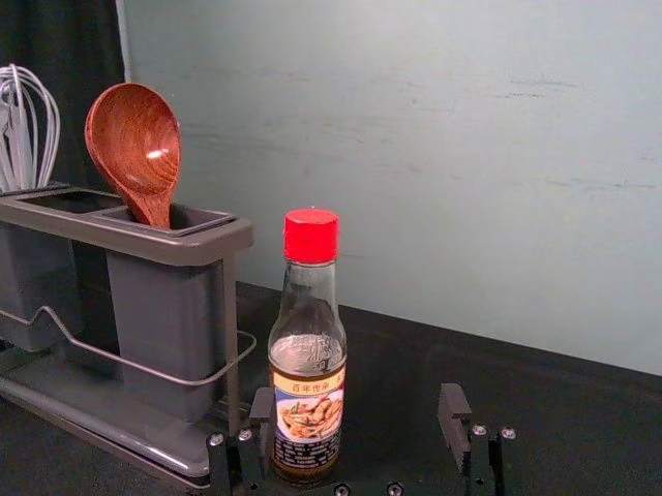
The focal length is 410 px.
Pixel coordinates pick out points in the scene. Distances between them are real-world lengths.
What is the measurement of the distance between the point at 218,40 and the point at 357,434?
2.495ft

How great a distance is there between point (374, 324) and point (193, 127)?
634 mm

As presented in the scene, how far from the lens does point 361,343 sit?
16.38 inches

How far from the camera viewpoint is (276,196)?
0.839 m

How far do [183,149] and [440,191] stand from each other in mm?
554

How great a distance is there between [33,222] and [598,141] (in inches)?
27.60

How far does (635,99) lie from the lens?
0.576 m

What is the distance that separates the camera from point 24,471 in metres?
0.257

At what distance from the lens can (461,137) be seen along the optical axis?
0.677m

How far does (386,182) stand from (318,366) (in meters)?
0.565

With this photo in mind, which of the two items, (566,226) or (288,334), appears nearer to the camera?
(288,334)

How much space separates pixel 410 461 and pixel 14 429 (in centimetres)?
28.3

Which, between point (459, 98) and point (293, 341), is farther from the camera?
point (459, 98)

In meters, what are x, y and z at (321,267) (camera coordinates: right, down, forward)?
(-0.005, 0.010, 0.216)

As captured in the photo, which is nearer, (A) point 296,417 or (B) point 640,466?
(A) point 296,417

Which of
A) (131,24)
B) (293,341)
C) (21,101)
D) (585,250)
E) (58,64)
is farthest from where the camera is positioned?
(131,24)

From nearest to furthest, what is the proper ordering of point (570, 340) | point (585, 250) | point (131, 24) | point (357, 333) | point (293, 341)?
1. point (293, 341)
2. point (357, 333)
3. point (585, 250)
4. point (570, 340)
5. point (131, 24)

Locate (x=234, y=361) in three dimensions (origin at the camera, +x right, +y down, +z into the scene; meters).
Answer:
(-0.058, 0.068, 0.246)

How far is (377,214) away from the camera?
30.41 inches

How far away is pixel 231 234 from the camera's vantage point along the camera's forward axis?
21.3 cm

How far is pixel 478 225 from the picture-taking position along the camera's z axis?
2.330ft

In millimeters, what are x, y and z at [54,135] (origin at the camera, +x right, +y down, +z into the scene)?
(-192, -79, 280)

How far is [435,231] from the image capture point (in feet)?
2.428
